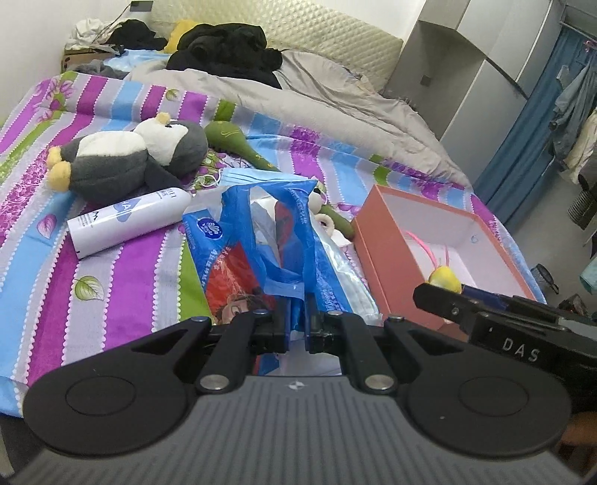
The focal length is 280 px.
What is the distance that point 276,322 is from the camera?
103 mm

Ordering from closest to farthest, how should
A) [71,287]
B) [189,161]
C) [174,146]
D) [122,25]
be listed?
[71,287] < [174,146] < [189,161] < [122,25]

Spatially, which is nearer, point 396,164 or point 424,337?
point 424,337

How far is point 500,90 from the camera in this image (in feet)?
5.186

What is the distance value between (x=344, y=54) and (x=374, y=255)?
1854 mm

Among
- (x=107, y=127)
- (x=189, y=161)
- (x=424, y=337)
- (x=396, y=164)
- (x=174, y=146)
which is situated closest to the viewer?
(x=424, y=337)

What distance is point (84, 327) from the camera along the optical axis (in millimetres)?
257

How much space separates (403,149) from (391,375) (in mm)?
1058

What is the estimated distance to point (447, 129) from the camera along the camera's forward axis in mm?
1844

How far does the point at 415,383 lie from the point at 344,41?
217.5 cm

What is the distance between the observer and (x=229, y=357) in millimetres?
70

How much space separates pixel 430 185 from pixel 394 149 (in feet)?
0.562

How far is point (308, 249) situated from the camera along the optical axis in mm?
150

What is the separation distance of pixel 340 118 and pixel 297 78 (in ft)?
1.301

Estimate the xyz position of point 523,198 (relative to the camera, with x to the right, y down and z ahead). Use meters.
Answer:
(1.949, -0.316, 1.816)

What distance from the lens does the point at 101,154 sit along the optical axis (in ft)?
1.157

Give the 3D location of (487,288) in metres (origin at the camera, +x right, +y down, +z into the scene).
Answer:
(0.461, 0.130, 0.559)

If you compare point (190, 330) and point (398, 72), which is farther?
point (398, 72)

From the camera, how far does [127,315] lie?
295mm

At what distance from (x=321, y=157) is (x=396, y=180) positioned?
0.259m

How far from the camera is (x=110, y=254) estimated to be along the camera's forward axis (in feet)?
1.158

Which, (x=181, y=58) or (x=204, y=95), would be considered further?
(x=181, y=58)

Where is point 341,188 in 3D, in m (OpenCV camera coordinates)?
(0.110, -0.118, 0.694)
